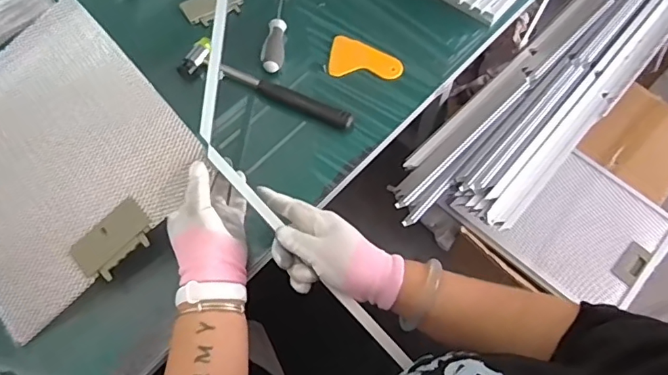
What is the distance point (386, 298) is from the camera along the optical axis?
1.617 ft

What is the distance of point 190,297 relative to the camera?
468mm

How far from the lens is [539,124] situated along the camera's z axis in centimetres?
85.5

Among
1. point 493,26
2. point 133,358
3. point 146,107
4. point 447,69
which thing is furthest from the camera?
point 447,69

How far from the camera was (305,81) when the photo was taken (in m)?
1.102

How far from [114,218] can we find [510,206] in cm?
56.7

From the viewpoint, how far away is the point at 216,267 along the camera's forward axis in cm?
48.8

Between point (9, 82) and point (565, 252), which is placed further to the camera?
point (565, 252)

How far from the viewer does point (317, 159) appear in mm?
1200

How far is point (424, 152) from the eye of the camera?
798mm

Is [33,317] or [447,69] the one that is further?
[447,69]

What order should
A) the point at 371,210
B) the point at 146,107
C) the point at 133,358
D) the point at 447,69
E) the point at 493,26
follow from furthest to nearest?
the point at 371,210, the point at 447,69, the point at 493,26, the point at 146,107, the point at 133,358

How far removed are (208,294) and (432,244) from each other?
3.080 ft

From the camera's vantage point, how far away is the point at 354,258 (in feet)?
1.579

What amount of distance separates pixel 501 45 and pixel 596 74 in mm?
444

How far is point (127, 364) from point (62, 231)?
6.32 inches

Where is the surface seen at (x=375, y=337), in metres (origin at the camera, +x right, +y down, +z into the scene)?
(0.042, 0.149, 0.500)

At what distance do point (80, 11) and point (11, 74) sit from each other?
11.5 cm

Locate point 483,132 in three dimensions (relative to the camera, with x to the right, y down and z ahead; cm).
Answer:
(24.8, -9.1, 82.7)

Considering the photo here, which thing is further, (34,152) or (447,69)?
(447,69)

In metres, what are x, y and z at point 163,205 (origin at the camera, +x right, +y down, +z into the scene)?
(-0.183, 0.019, 0.536)

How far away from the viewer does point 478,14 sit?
2.360 ft

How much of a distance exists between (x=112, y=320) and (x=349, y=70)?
0.431m
